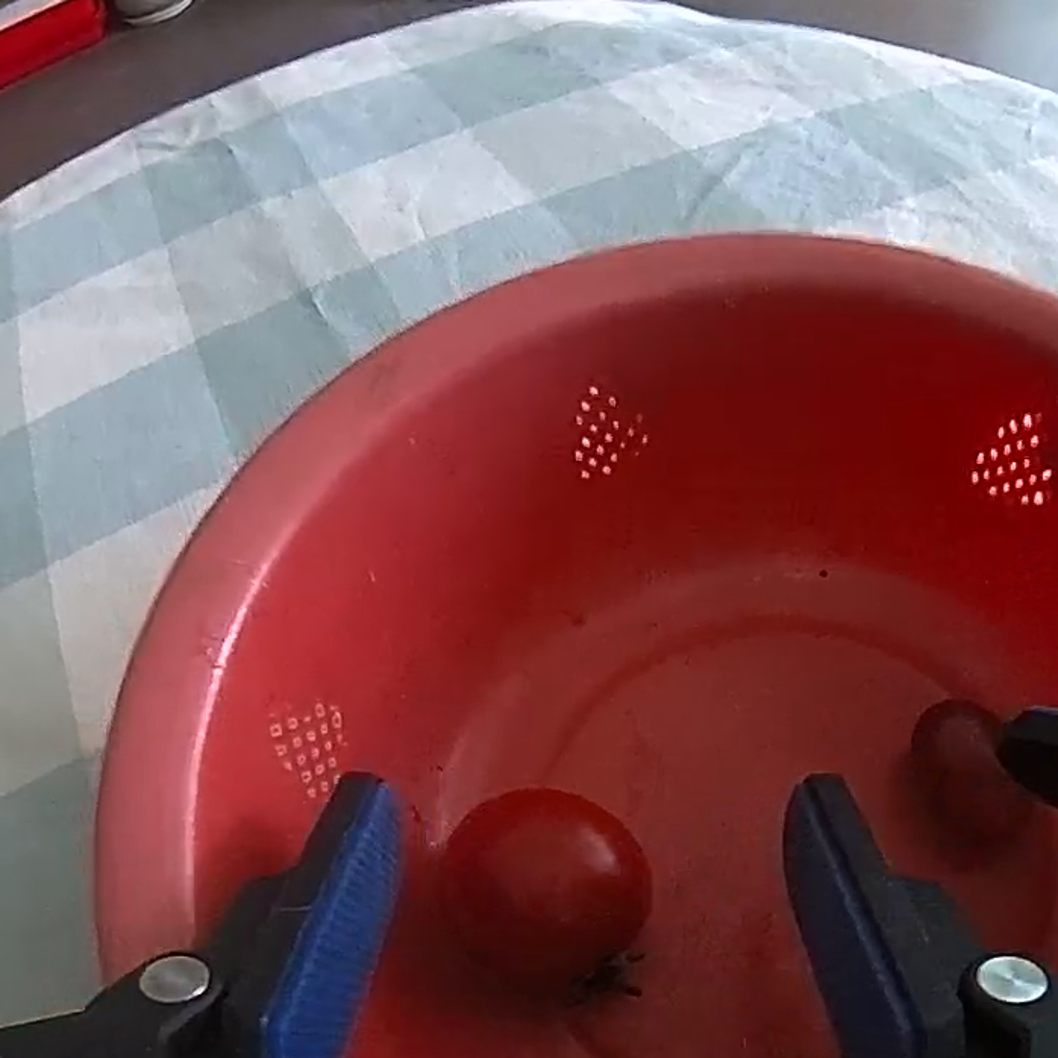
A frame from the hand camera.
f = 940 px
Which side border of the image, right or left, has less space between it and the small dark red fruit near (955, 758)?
right

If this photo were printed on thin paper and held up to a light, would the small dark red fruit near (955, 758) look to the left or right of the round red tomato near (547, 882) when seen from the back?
left

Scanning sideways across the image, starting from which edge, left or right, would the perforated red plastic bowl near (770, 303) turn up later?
left

